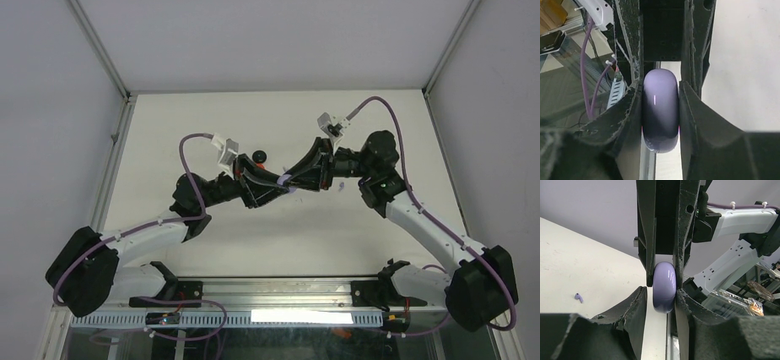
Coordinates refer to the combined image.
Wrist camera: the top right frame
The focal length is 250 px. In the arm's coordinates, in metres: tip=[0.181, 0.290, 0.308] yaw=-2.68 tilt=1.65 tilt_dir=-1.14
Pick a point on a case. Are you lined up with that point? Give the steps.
Case: pixel (660, 115)
Where the gripper would land, going straight down: (661, 85)
Offset right in the picture ~ 0.003 m
Offset up in the picture ~ -0.025 m
Picture right, in the arm's axes = (cos(yaw), sin(yaw)) = (cos(-2.68), sin(-2.68)) = (-0.895, -0.445)
Picture up, in the arm's axes = (-sin(yaw), cos(yaw)) = (0.445, -0.895)
Move = offset right * picture right + offset up * picture up = 0.003 * (-0.895, -0.445) + (-0.025) * (0.445, -0.895) = (-0.014, 0.021) m
New position = tip + move = (0.181, 0.290) + (-0.014, 0.021) = (0.167, 0.311) m
Length of the move = sqrt((-0.014)**2 + 0.021**2) = 0.025 m
Lined up (within 0.02 m)? 0.025 >= 0.02, so no
